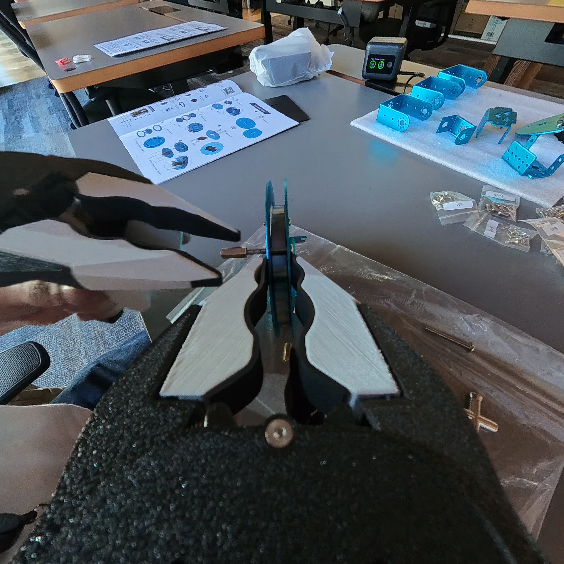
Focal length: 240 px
Prompt: Work out which of the grey table seen at (351, 189) and the brass standoff seen at (232, 252) is closer to the camera. Reply in plain English.
Response: The brass standoff, it seems.

Prompt: i need the depth for pixel (492, 457)
Reply in plain English.
Response: The camera is 15.9 centimetres from pixel (492, 457).

Prompt: How far away does the long screw seen at (448, 337) sit from the point where this was shot? Reply in plain English.
Response: It's 20.3 centimetres away.

Prompt: Work out how far the blue round disc assembly seen at (276, 213) is from the camera's viewpoint. Reply in plain English.
Response: Close to 13.6 centimetres.

Prompt: Compare the cross wrench seen at (485, 424) with the open booklet seen at (201, 128): which one is closer to the camera? Reply in plain English.
Response: Closer: the cross wrench

